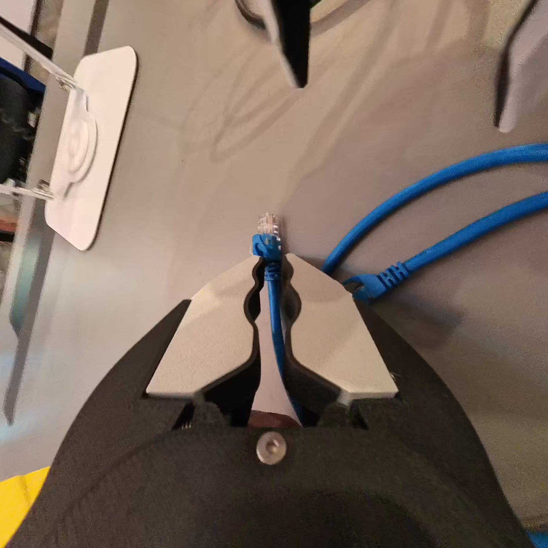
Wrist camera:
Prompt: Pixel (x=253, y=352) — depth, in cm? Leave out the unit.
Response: 7.3

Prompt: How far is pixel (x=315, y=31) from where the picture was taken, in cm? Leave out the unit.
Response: 14.8

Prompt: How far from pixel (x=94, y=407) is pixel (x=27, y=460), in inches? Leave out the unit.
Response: 18.5

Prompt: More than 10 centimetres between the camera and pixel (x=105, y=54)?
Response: yep

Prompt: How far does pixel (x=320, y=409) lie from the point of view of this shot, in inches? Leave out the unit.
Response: 2.7

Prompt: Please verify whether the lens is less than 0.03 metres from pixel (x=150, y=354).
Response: nope

